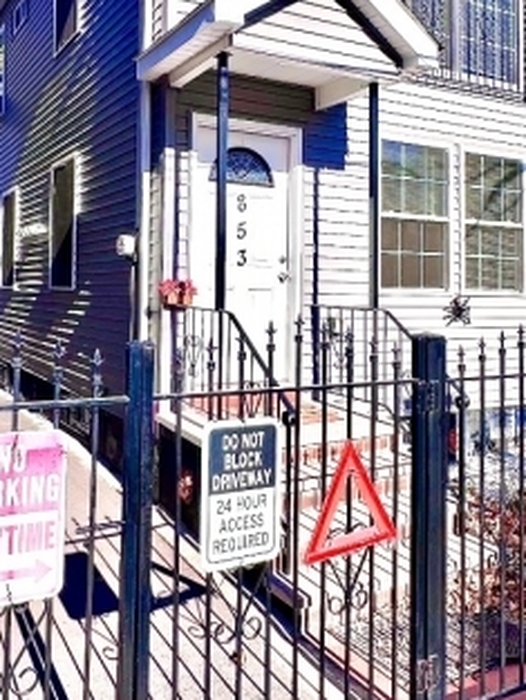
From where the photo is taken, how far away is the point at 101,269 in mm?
7219

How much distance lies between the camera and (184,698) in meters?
3.35

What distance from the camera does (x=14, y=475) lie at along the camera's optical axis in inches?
81.9

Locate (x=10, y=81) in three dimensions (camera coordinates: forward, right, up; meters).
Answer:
(11.07, -4.10, 4.35)

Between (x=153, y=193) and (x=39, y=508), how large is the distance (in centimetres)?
443

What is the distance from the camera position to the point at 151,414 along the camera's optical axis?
2312 millimetres

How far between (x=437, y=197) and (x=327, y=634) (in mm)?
5328

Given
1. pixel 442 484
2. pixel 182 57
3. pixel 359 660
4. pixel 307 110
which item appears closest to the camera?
pixel 442 484

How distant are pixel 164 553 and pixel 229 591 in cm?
60

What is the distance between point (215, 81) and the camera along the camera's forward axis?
6.26 m

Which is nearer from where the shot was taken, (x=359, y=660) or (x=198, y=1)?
(x=359, y=660)

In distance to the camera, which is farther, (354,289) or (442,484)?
(354,289)

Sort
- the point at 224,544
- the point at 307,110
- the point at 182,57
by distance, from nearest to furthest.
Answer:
the point at 224,544 < the point at 182,57 < the point at 307,110

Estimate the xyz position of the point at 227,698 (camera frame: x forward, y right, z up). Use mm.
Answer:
(3339, -170, -1486)

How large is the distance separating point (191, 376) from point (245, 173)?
195cm

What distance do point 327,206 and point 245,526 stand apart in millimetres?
4852

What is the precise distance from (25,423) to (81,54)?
4249 mm

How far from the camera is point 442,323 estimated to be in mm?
7986

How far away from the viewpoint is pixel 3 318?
11.3 meters

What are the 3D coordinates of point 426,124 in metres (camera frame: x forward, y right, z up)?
(7.75, 1.73, 2.43)

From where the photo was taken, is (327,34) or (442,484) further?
(327,34)

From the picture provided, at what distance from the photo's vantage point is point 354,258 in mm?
7201

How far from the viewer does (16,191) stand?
419 inches
